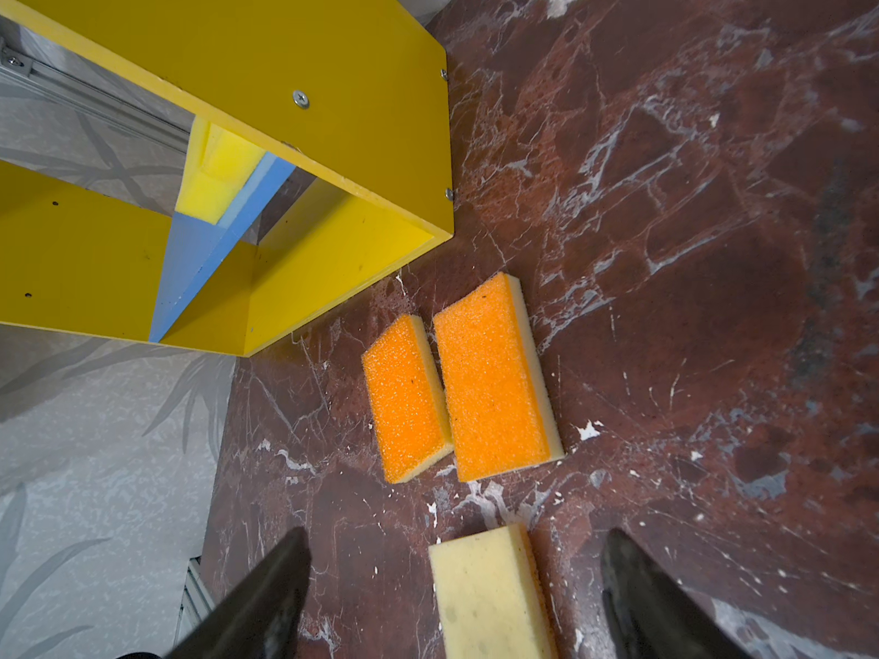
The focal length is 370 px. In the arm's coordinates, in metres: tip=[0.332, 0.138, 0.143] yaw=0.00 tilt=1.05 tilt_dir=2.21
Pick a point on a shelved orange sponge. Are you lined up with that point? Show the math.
Shelved orange sponge: at (506, 435)
Going straight down, the gripper lands at: (640, 500)
Gap right in the image ≈ -0.065 m
Gap up in the image ≈ 0.031 m
Image right, in the arm's axes = (cos(yaw), sin(yaw)) = (cos(0.00), sin(0.00)) = (1.000, 0.000)
Image up, in the arm's axes = (-sin(yaw), cos(yaw)) = (0.000, 1.000)
Move = gap right * image right + gap up * image up = -0.065 * (1.000, 0.000) + 0.031 * (0.000, 1.000) = (-0.065, 0.031) m
New position = tip + move = (0.332, 0.138) + (-0.065, 0.031) = (0.267, 0.169) m
Length of the move = sqrt((-0.065)^2 + 0.031^2) = 0.072 m
Lined up (within 0.02 m)? 0.072 >= 0.02, so no
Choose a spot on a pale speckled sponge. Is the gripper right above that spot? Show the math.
Pale speckled sponge: at (484, 568)
Going straight down, the gripper lands at: (640, 500)
Gap right in the image ≈ -0.085 m
Gap up in the image ≈ -0.039 m
Image right, in the arm's axes = (cos(yaw), sin(yaw)) = (cos(0.00), sin(0.00)) = (1.000, 0.000)
Image up, in the arm's axes = (-sin(yaw), cos(yaw)) = (0.000, 1.000)
Move = gap right * image right + gap up * image up = -0.085 * (1.000, 0.000) + (-0.039) * (0.000, 1.000) = (-0.085, -0.039) m
New position = tip + move = (0.332, 0.138) + (-0.085, -0.039) = (0.247, 0.099) m
Length of the move = sqrt((-0.085)^2 + (-0.039)^2) = 0.094 m
Lined up (within 0.02 m)? 0.094 >= 0.02, so no
